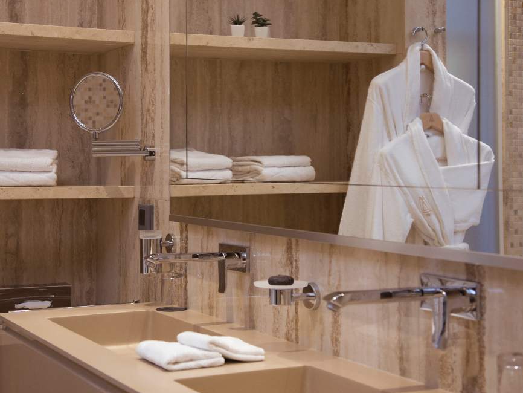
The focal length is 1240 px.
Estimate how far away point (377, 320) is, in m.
2.27
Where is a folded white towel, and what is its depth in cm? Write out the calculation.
Position in the image: (223, 346)
Edge pixels: (177, 335), (263, 355)
Span in pixels = √((263 − 177)² + (355 − 335)²) = 88 px
Physical span ≈ 16.9 cm
Distance from the camera = focal length × physical span / span in pixels = 1240 × 16.9 / 88 = 238.1 cm
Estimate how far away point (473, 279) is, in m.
2.04
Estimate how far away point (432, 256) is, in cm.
207.8
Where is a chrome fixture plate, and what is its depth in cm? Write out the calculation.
Position in the image: (450, 283)
Edge pixels: (420, 277), (480, 308)
Span in pixels = √((480 − 420)² + (308 − 277)²) = 68 px
Physical span ≈ 11.3 cm
Distance from the camera = focal length × physical span / span in pixels = 1240 × 11.3 / 68 = 206.1 cm
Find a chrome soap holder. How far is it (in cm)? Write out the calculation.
Position in the image: (293, 294)
Edge pixels: (253, 284), (320, 297)
Span in pixels = √((320 − 253)² + (297 − 284)²) = 68 px
Physical span ≈ 13.0 cm
Distance from the camera = focal length × physical span / span in pixels = 1240 × 13.0 / 68 = 237.1 cm
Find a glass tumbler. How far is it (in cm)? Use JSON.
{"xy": [519, 386], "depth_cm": 198.0}
